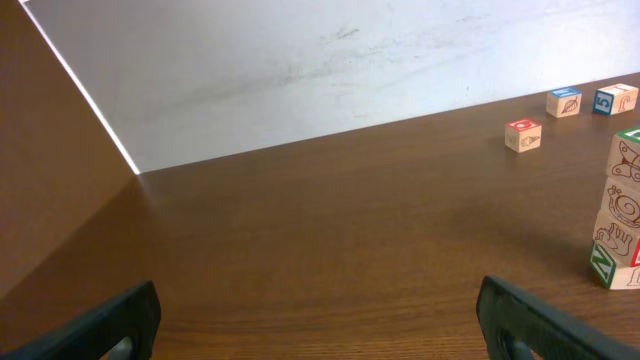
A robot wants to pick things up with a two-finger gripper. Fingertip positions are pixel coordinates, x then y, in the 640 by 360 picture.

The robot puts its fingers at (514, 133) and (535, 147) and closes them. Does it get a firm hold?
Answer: Yes

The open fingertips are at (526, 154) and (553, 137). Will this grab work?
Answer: No

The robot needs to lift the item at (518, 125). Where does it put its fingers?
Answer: [[496, 140], [550, 139]]

